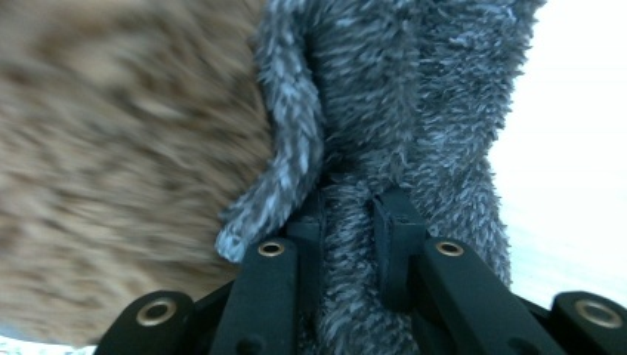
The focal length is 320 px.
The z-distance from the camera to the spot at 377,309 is 0.084 m.
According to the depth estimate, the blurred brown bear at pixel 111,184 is 0.093 m from the camera.
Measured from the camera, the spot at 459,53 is 0.101 m away.
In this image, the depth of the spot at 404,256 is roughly 0.078 m.
